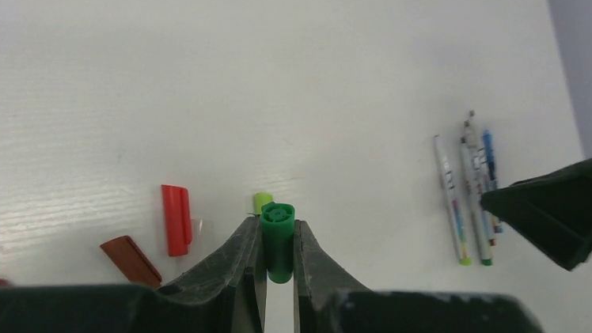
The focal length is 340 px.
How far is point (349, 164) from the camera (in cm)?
27.7
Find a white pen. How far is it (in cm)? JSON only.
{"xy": [455, 217], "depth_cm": 33.2}
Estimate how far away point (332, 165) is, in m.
0.27
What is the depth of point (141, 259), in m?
0.18
